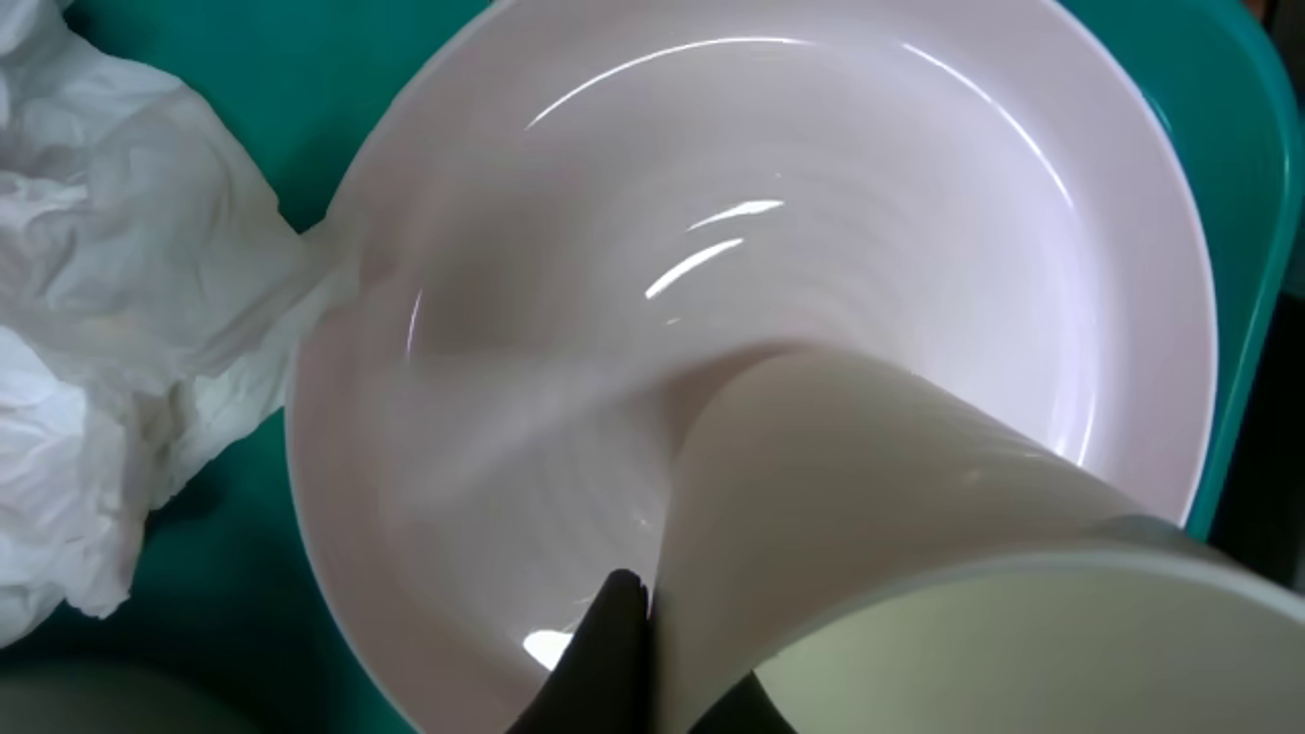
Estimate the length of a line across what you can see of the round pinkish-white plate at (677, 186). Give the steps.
Real size: about 17.8 cm
Edge pixels: (288, 432), (1173, 159)
Size in the image = sqrt((1173 - 288)^2 + (432 - 159)^2) = 926 px
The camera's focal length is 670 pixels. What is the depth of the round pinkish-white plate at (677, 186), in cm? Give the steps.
Depth = focal length * real size / size in the image = 670 * 17.8 / 926 = 12.9 cm
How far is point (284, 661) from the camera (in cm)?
14.2
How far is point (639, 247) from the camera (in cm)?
13.5
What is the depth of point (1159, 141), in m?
0.131
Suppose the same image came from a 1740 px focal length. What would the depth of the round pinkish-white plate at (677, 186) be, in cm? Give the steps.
Depth = focal length * real size / size in the image = 1740 * 17.8 / 926 = 33.4 cm
